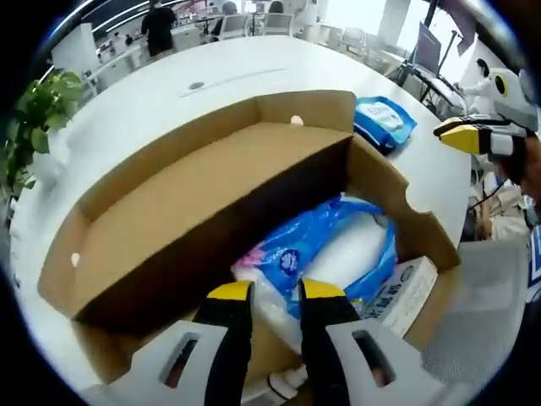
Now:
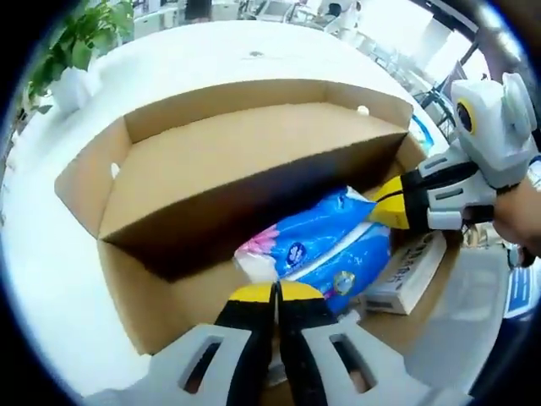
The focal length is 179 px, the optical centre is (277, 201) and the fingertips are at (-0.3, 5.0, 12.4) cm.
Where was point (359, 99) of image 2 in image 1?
[293, 108]
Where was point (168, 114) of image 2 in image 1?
[118, 183]
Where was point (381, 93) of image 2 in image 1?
[317, 92]
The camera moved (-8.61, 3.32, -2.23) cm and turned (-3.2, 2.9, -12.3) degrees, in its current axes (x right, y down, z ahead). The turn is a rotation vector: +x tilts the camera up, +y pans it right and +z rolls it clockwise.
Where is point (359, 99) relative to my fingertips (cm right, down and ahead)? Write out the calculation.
Same point in image 1: (293, 108)
Lens distortion: too large to triangulate
Depth by eye ~ 20.7 cm
Right of the camera ~ 11.9 cm
Down from the camera ~ -14.7 cm
From the fingertips = (right, down, depth) - fingertips = (11.9, -14.7, 20.7) - (-0.3, 5.0, 12.4) = (12.2, -19.7, 8.3) cm
Between the fingers? no
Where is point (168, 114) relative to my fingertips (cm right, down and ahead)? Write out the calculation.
Same point in image 1: (118, 183)
Lens distortion: too large to triangulate
Depth by eye ~ 15.9 cm
Right of the camera ~ -12.4 cm
Down from the camera ~ -9.9 cm
From the fingertips = (right, down, depth) - fingertips = (-12.4, -9.9, 15.9) - (-0.3, 5.0, 12.4) = (-12.1, -14.9, 3.5) cm
Between the fingers? no
